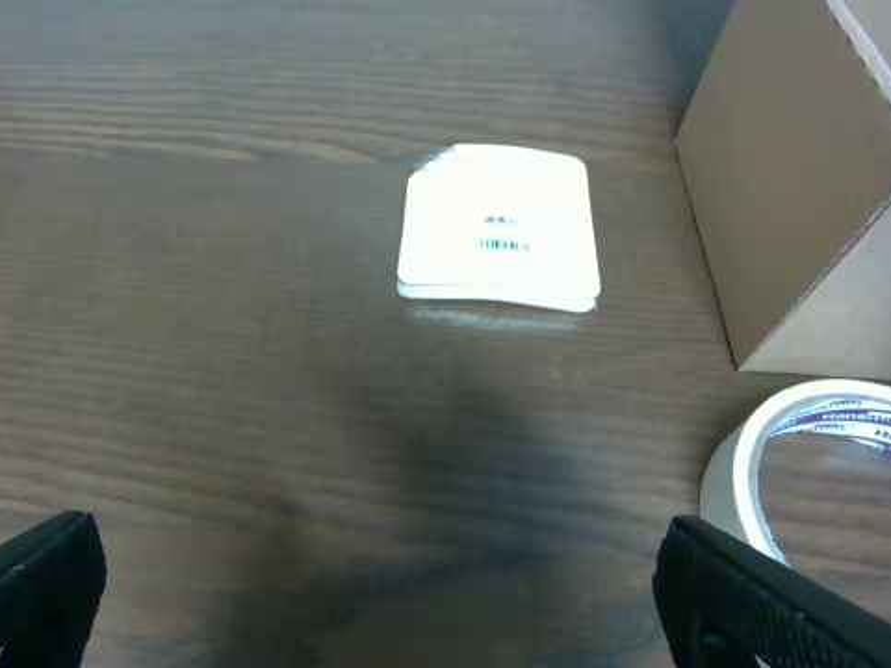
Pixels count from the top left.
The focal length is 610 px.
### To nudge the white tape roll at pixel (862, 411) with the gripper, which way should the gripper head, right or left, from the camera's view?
right

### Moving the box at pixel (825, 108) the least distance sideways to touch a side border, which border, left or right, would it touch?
right

